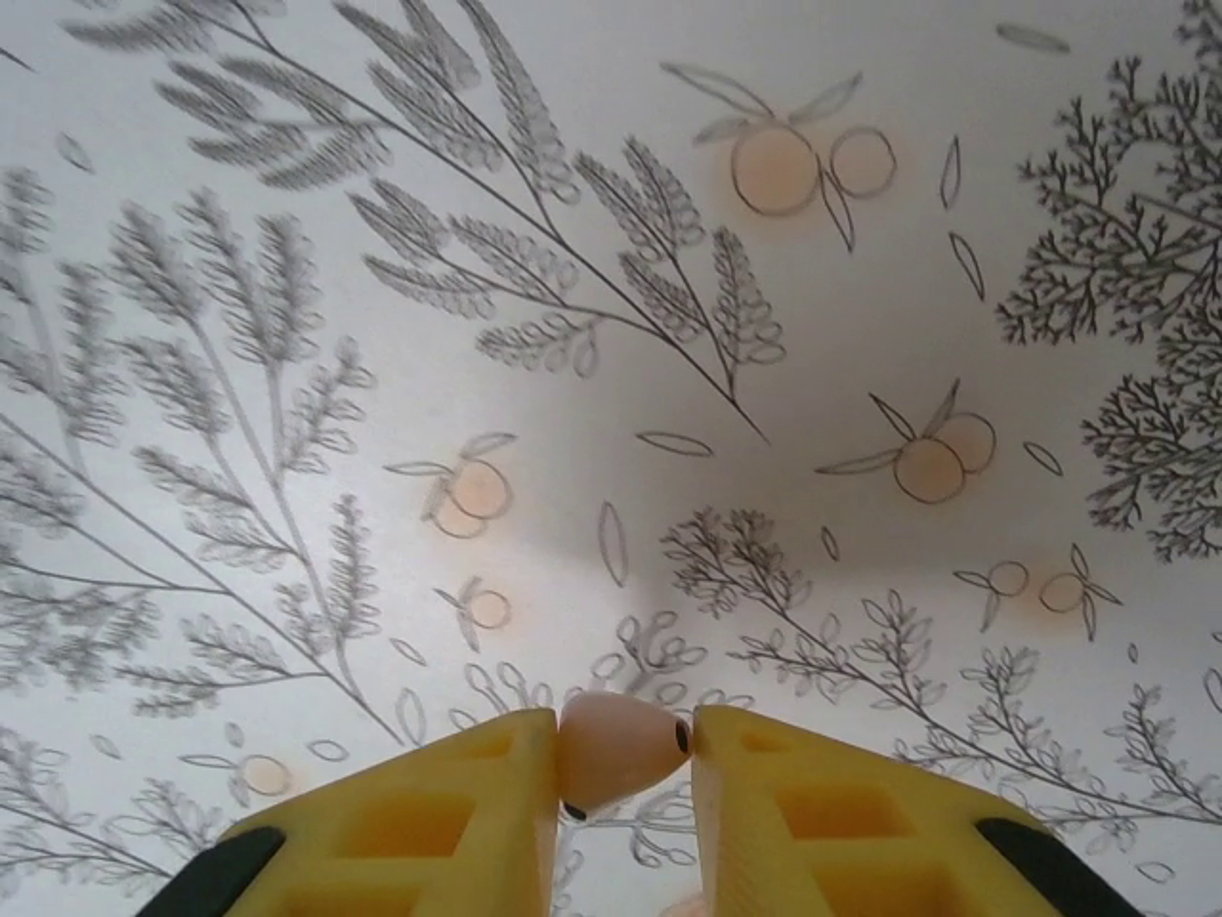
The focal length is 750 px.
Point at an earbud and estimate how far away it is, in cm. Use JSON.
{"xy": [621, 744], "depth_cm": 9.3}
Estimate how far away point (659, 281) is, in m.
0.100
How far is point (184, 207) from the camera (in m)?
0.099
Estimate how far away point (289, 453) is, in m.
0.110
